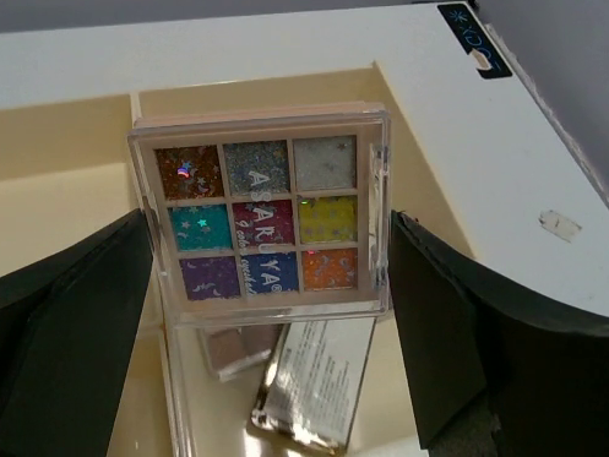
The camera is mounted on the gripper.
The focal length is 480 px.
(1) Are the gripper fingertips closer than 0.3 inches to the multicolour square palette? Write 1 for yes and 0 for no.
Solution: 0
